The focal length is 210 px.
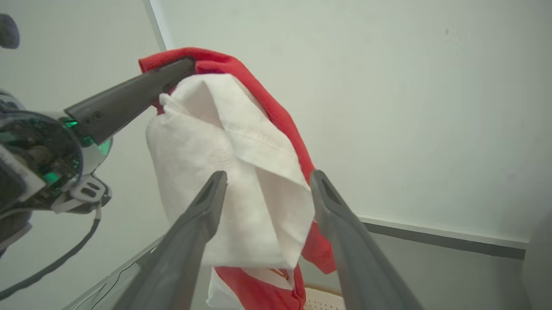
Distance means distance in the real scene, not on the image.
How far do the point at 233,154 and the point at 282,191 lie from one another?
3.7 cm

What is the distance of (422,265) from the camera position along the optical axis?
539 millimetres

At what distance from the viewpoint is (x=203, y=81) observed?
11.6 cm

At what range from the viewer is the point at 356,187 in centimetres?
67.7

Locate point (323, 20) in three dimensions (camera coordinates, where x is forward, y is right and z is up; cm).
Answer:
(52.5, 11.6, 38.6)

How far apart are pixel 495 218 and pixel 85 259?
1.199 meters

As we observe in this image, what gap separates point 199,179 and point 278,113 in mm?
67

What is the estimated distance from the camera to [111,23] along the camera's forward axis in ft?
2.168

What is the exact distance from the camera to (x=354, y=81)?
547 millimetres

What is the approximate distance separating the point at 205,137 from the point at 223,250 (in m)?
0.070

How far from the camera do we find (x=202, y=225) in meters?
0.084

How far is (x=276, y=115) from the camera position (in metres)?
0.142

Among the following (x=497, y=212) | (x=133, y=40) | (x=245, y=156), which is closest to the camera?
(x=245, y=156)

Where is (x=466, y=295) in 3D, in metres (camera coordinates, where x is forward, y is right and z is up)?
(0.451, 0.426, -0.280)

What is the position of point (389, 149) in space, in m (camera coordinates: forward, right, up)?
(0.571, 0.303, 0.063)

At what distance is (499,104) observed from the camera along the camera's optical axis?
40.8 centimetres

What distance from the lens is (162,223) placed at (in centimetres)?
84.5

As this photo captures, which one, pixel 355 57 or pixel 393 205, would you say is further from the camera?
pixel 393 205

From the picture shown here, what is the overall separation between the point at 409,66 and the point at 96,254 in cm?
107.7

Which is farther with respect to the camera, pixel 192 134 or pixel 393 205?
pixel 393 205

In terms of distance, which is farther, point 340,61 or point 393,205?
point 393,205

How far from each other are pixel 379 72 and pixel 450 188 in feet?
1.130

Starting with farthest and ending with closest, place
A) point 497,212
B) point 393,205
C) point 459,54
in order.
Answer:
point 393,205, point 497,212, point 459,54
